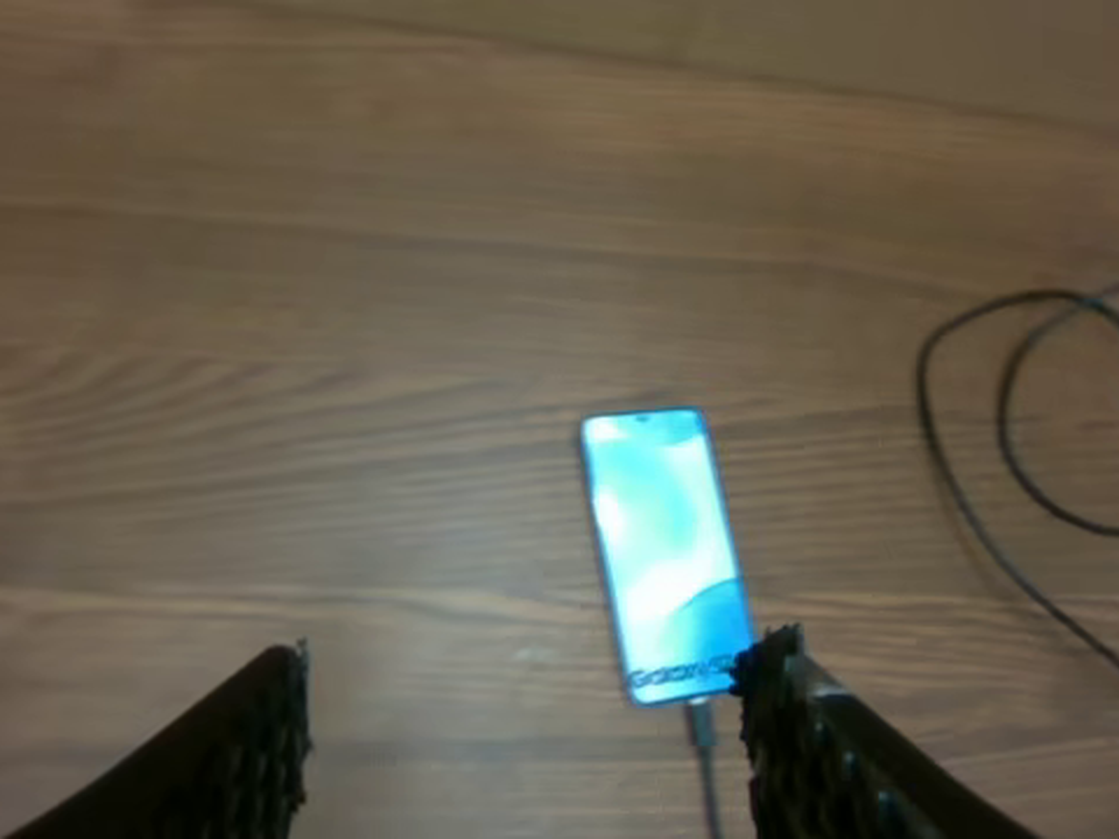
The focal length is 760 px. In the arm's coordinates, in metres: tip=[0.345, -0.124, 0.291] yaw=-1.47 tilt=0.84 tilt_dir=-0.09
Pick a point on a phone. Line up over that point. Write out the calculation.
Phone: pixel (684, 628)
Going straight down, the gripper lands at: (379, 700)
Gap right in the picture ≈ 0.158 m
Gap up in the picture ≈ 0.039 m
Picture right, in the arm's axes = (cos(yaw), sin(yaw)) = (cos(-1.47), sin(-1.47)) = (0.101, -0.995)
Picture up, in the arm's axes = (-sin(yaw), cos(yaw)) = (0.995, 0.101)
Move = gap right * picture right + gap up * picture up = 0.158 * (0.101, -0.995) + 0.039 * (0.995, 0.101) = (0.055, -0.153) m
New position = tip + move = (0.345, -0.124) + (0.055, -0.153) = (0.400, -0.277) m
Distance to move = sqrt(0.055^2 + (-0.153)^2) = 0.163 m
Already lined up (within 0.02 m)? 0.163 >= 0.02, so no
